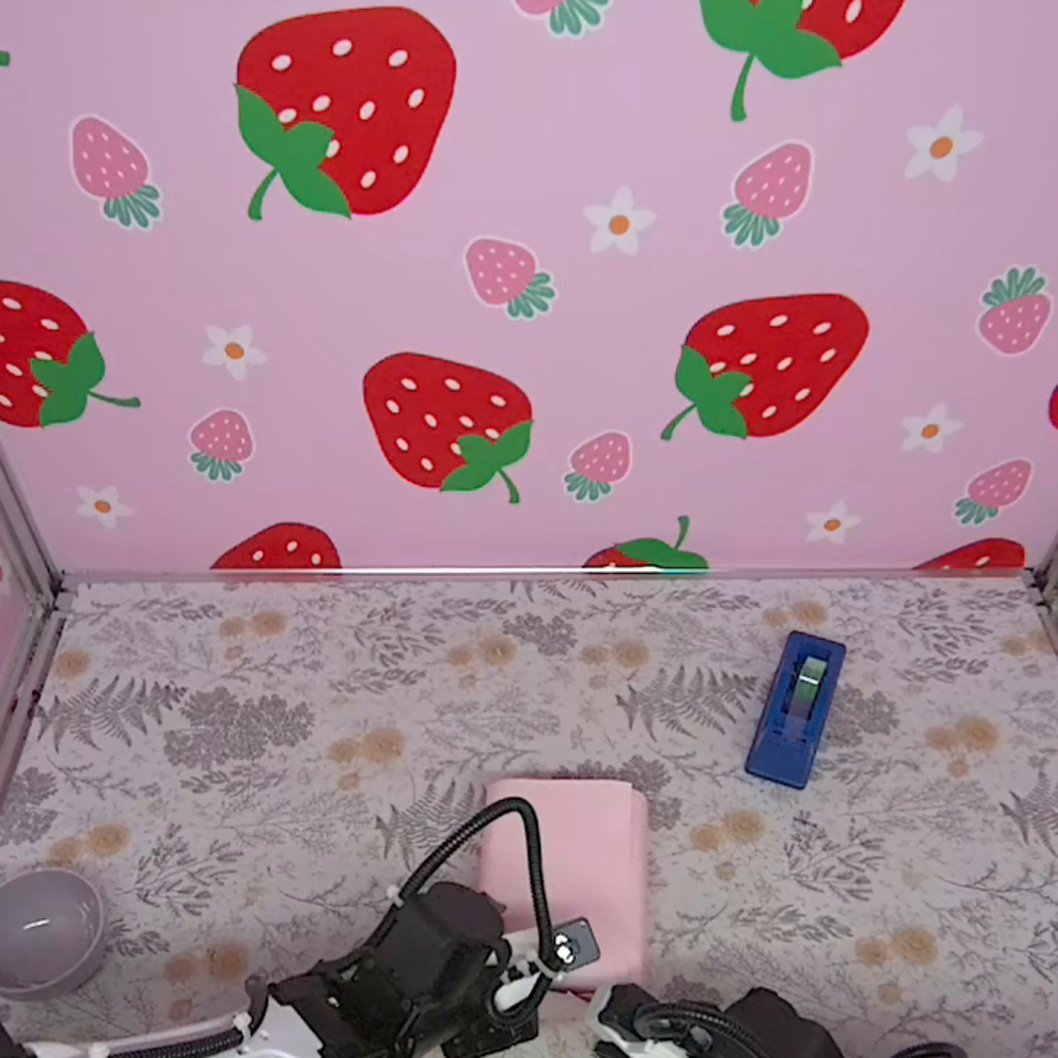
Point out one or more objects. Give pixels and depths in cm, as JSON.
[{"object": "grey round lid disc", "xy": [28, 933], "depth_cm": 93.4}, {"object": "blue tape dispenser", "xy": [794, 713], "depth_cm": 104.8}]
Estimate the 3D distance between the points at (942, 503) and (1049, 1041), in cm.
59.4
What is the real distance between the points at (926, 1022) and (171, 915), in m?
0.67
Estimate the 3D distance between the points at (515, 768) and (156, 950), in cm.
37.7
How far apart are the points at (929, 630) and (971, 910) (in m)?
0.35
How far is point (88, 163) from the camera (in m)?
0.91
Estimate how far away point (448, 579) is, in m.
1.24
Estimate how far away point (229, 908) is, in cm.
97.2
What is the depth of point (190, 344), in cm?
105.4
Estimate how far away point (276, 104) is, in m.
0.89
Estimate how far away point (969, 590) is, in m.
1.24
